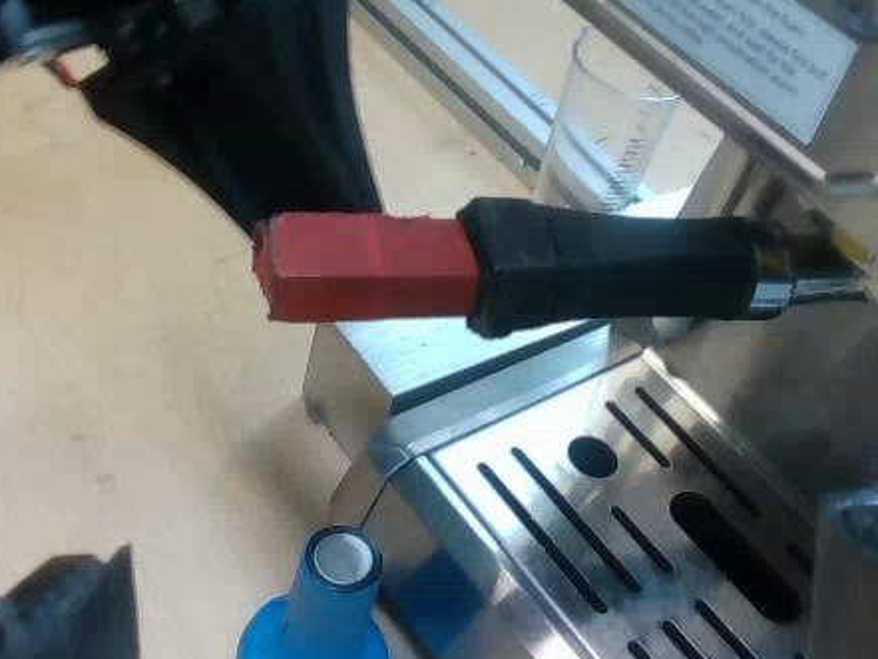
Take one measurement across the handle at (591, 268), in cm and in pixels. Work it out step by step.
Physical size ~ 14.5 cm
Edge pixels: (253, 268), (857, 268)
Size in pixels = 857 - 253 = 604 px
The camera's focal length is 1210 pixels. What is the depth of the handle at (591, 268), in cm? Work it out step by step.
Depth = focal length * physical size / size in pixels = 1210 * 14.5 / 604 = 29.0 cm
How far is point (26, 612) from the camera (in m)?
0.091
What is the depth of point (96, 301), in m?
0.508
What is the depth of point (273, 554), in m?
0.440
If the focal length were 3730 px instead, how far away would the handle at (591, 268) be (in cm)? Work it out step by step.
Depth = focal length * physical size / size in pixels = 3730 * 14.5 / 604 = 89.5 cm
